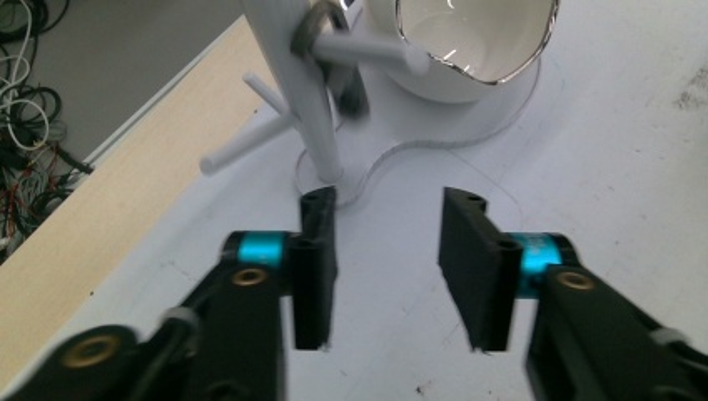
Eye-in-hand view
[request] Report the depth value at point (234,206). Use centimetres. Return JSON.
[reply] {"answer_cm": 29.9}
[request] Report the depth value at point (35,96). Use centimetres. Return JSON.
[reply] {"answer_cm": 104.8}
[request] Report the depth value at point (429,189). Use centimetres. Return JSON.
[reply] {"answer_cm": 29.9}
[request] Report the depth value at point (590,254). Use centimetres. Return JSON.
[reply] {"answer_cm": 28.6}
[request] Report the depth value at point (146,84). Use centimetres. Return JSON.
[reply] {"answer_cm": 105.6}
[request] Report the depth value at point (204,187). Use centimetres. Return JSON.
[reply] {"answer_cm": 30.2}
